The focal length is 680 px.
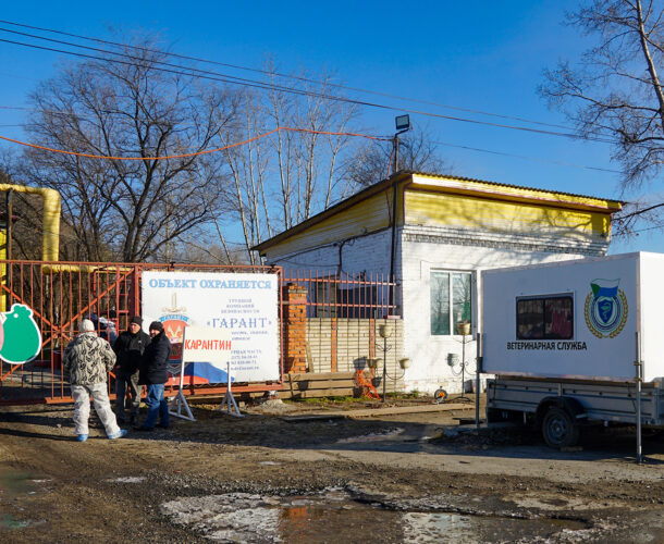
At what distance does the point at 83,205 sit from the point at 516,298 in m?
26.1

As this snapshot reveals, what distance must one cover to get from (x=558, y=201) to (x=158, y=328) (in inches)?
491

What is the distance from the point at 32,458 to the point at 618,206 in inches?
701

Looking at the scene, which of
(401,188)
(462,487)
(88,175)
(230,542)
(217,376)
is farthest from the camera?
(88,175)

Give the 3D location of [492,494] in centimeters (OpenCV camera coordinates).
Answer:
(161, 223, 678)

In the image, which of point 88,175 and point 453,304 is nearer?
point 453,304

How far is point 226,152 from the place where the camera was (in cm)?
3644

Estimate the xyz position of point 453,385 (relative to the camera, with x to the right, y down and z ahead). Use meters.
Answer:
(3.06, 2.87, 17.09)

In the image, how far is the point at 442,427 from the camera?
38.8 feet

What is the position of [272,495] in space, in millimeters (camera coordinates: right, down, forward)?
(-588, 2216, 6711)

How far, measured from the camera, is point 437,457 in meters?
8.87

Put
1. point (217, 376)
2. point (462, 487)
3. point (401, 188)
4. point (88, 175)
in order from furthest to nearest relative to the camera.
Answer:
point (88, 175) > point (401, 188) > point (217, 376) > point (462, 487)

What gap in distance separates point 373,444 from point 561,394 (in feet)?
9.10

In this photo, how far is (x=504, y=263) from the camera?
18.3m

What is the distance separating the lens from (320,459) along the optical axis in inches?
339

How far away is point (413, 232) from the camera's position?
16.6m

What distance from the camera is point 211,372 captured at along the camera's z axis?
12.9 metres

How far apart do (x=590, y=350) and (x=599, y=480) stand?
220 cm

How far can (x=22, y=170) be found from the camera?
31.2m

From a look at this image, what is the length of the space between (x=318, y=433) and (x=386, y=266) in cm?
681

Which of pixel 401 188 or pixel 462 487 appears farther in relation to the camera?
pixel 401 188

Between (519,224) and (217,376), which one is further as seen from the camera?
(519,224)

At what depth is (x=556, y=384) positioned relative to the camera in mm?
9750
